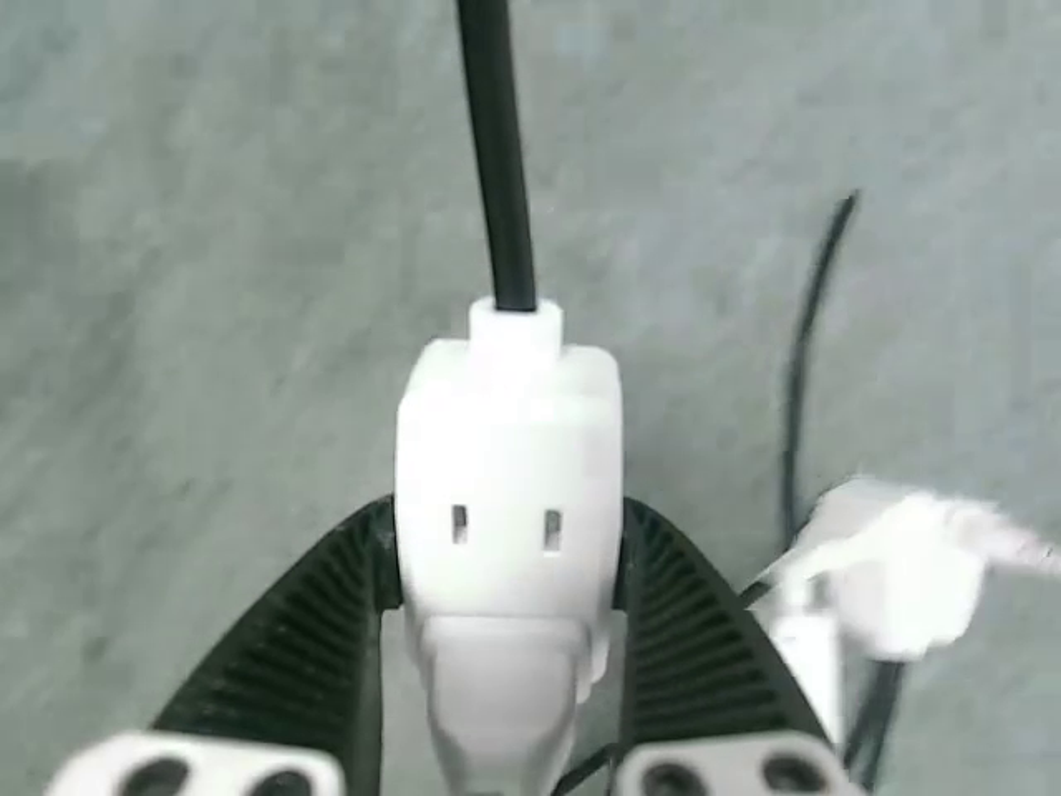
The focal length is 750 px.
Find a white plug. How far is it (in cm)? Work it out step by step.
Position in the image: (509, 415)
Edge pixels: (398, 543), (617, 551)
Apparent size = sqrt((617 - 398)^2 + (551 - 543)^2) = 219 px
Real size ≈ 3.4 cm
Depth = focal length * real size / apparent size = 750 * 3.4 / 219 = 11.6 cm
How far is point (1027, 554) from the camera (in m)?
0.244
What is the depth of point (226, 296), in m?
0.185
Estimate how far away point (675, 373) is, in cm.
23.2
